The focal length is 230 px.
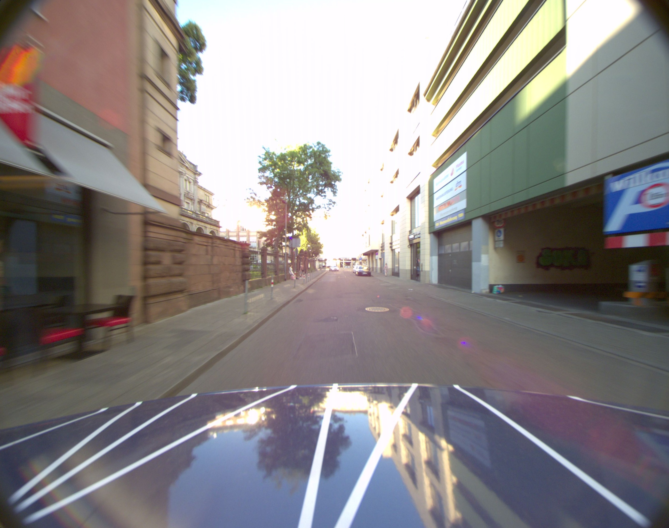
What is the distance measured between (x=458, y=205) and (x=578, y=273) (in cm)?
686

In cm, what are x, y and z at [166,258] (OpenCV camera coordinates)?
(-456, -23, 632)

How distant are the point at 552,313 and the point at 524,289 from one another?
5.29 meters

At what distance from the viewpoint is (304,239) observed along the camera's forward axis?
4768 centimetres

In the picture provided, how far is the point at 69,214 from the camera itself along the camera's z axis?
4.14m

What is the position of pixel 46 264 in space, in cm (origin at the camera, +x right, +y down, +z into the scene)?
(-559, -4, 453)

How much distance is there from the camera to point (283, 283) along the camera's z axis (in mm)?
19220

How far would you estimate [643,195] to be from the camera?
5590mm

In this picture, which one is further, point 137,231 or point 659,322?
point 659,322

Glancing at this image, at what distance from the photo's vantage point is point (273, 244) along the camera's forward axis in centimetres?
2632

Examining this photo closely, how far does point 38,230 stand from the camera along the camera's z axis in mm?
4529

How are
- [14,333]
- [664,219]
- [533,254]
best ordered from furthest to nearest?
[533,254] → [664,219] → [14,333]

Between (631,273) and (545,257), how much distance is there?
19.9ft

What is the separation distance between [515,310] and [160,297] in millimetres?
11190

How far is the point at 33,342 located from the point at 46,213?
6.83 feet

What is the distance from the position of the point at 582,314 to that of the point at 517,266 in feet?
16.6

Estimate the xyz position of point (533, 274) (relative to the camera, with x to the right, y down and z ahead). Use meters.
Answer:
(10.24, 0.43, 12.15)

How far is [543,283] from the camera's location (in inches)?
479

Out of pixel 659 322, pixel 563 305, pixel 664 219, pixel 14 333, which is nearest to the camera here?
pixel 14 333

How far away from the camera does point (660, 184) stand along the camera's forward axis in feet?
17.3

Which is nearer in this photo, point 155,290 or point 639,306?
point 155,290

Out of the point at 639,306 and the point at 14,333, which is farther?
the point at 639,306

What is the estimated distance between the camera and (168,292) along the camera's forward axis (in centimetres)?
624
